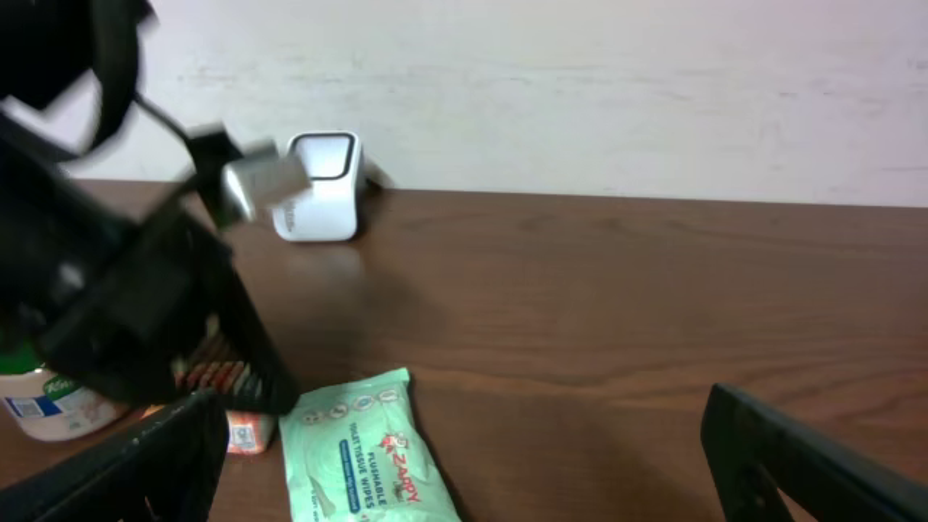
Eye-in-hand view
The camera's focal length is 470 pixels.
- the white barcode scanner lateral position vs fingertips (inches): 5.9 left
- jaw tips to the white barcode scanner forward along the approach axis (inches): 15.2
